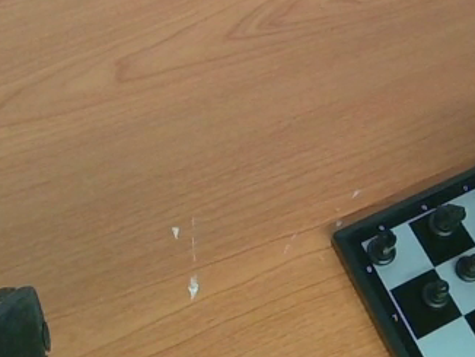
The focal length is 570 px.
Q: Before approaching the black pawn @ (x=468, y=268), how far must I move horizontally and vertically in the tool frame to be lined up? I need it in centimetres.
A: 9.7 to the right, then 15.2 down
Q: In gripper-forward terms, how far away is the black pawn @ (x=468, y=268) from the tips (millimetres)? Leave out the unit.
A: 198
